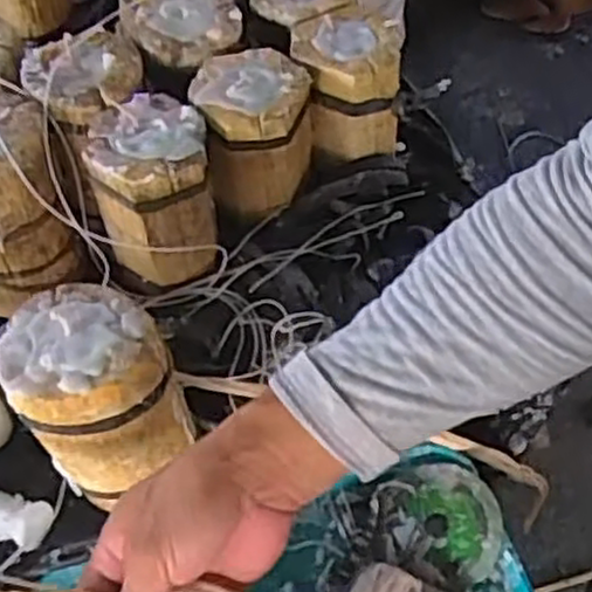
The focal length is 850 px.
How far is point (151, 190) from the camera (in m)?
0.62
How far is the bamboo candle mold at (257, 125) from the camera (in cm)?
69.5
